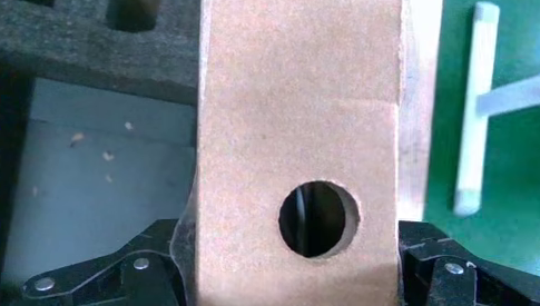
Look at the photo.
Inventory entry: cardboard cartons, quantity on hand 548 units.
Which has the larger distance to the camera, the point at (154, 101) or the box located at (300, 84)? The point at (154, 101).
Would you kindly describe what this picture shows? A brown cardboard piece with a round hole sits between two black gripper fingers, with a dark grey tray-like object on the left and a green surface holding a white T-shaped item on the right.
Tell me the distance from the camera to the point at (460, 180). Around 57.0 cm.
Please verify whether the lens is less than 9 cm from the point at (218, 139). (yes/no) No.
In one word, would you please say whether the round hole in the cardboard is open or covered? Open
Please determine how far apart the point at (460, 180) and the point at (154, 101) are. Around 35.8 cm.
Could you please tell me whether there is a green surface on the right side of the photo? Yes, there is a green surface on the right side.
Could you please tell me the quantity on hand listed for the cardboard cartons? 548 units
